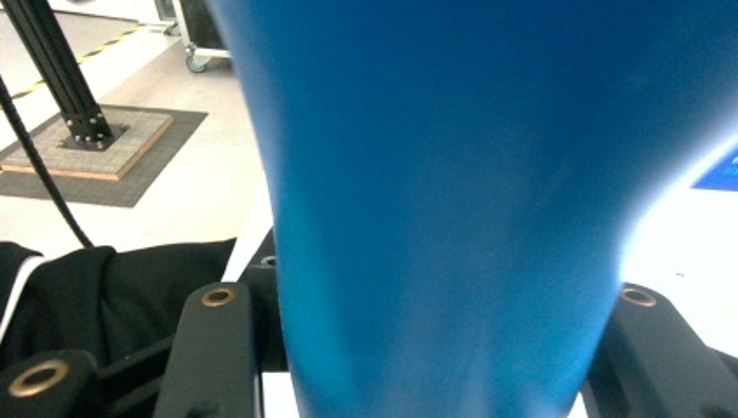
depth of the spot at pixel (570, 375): 0.064 metres.
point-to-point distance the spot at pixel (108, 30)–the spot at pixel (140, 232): 2.067 metres.
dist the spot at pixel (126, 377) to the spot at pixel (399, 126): 0.062 metres.
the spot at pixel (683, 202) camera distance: 0.266 metres.
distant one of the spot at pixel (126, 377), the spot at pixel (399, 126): The spot at pixel (126, 377).
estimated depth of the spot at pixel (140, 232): 1.127 metres.
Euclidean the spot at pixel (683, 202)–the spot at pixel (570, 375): 0.279 metres.
